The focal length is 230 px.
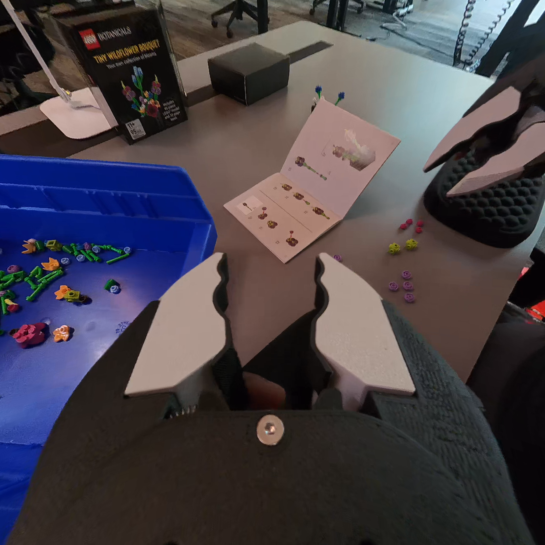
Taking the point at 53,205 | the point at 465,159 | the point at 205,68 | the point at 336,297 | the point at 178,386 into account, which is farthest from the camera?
the point at 205,68

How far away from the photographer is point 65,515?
0.039 metres

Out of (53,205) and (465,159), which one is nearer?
(53,205)

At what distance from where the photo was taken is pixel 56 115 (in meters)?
0.400

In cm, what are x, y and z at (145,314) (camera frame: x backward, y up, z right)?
(-8.5, -1.5, -4.7)

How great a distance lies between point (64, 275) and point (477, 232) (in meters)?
0.473

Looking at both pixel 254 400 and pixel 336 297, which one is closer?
pixel 336 297

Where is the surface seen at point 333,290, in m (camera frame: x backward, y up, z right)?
(-0.096, -0.007, 0.026)

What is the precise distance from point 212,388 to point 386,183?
0.360 meters

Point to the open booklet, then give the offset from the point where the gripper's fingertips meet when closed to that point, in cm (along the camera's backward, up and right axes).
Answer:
(309, 191), offset (-16.9, 10.1, 5.2)

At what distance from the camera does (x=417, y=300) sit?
0.240 m

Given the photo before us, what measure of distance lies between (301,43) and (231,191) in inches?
23.14

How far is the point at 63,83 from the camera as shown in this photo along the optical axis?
1.949 m

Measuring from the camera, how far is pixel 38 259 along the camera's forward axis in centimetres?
25.3

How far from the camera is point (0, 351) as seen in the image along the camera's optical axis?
0.204 meters

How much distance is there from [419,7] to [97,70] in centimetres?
489.5

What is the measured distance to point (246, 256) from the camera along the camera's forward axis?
26.5 cm

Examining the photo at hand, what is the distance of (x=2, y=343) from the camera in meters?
0.208
